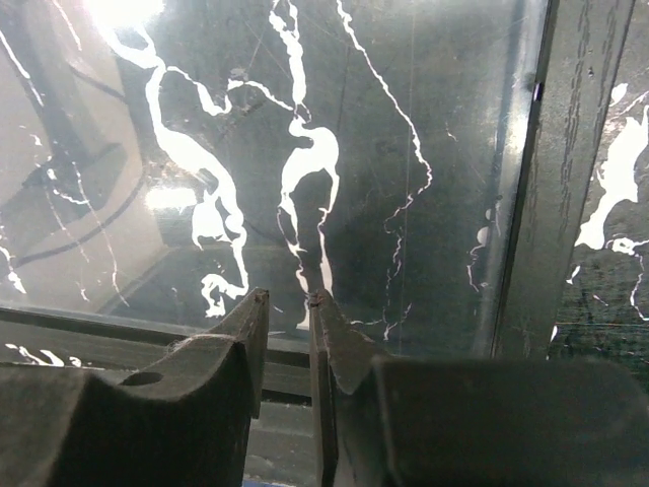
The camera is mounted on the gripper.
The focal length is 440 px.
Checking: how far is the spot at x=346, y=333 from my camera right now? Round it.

roughly 10 cm

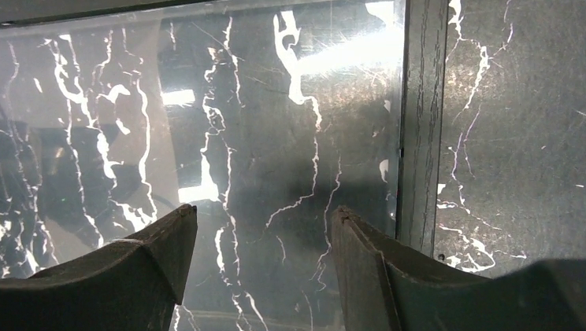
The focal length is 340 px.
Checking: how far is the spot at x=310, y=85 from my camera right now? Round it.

roughly 17 cm

